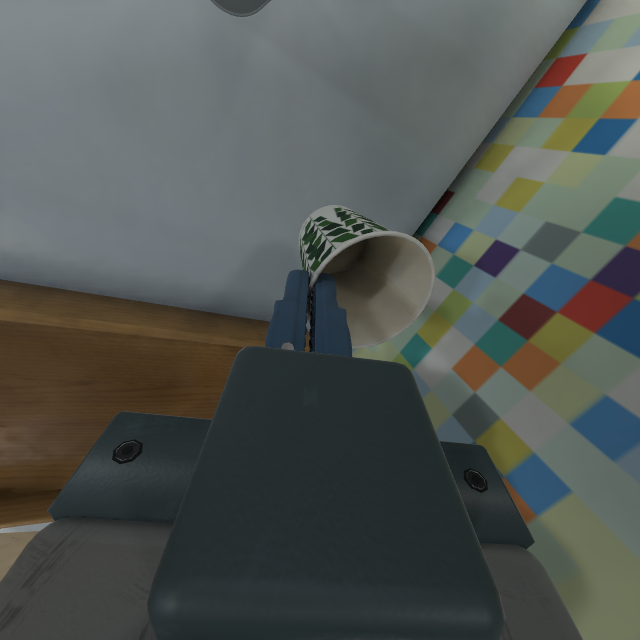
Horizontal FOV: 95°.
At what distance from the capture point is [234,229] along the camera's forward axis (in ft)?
0.931

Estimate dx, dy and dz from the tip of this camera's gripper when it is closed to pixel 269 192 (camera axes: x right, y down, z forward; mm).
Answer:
(-42, -100, 108)

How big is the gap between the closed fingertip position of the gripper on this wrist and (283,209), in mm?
153

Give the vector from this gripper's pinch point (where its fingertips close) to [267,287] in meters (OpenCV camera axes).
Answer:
(-0.054, -0.017, 0.162)

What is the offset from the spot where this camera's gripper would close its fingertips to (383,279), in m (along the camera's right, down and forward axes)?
(0.051, -0.009, 0.044)

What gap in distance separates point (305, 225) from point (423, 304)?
100mm

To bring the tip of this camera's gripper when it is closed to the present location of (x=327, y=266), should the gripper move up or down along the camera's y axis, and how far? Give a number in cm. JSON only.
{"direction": "up", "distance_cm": 2.3}

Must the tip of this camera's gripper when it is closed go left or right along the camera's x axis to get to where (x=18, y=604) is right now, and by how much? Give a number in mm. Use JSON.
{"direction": "left", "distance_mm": 31}

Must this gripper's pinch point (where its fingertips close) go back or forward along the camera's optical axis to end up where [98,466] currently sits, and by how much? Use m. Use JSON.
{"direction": "back", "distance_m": 0.117}

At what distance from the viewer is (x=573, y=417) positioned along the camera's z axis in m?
0.196

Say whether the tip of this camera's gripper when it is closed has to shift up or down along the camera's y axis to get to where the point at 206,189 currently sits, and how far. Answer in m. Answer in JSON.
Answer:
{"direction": "up", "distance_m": 0.095}

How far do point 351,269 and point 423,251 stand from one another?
0.091 metres

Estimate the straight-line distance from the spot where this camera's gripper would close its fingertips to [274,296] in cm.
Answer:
17.8

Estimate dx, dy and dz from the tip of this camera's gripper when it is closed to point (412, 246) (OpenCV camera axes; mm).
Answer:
(57, -21, -4)

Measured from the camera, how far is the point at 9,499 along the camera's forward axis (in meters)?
0.358

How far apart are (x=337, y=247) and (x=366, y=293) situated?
0.076 metres

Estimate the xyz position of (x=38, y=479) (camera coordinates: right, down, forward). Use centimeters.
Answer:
(-35.0, 19.8, 36.5)

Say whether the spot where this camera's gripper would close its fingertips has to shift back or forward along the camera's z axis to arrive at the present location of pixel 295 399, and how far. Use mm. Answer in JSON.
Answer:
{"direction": "back", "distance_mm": 126}

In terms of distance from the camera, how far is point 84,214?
0.240 metres

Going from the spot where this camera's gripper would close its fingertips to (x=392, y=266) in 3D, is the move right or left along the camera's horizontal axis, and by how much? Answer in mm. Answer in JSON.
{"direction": "right", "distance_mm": 56}
